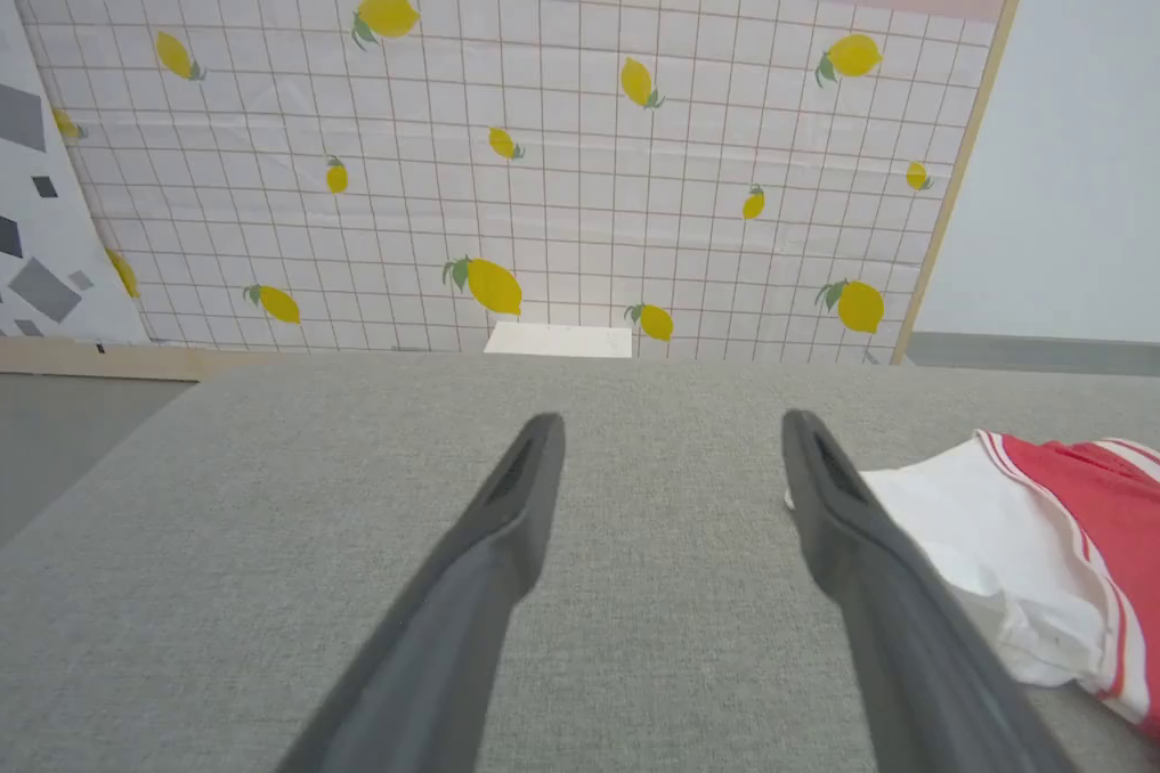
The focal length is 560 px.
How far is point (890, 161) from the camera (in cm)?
78.3
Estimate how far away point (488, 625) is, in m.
0.073
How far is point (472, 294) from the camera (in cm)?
86.3
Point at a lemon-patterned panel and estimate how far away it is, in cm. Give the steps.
Pixel: (491, 171)
Opposite edges: (81, 180), (958, 180)
Size in the image = 958 - 81 = 877 px
Actual size ~ 125.1 cm
Depth = focal length * actual size / size in the image = 560 * 125.1 / 877 = 79.9 cm
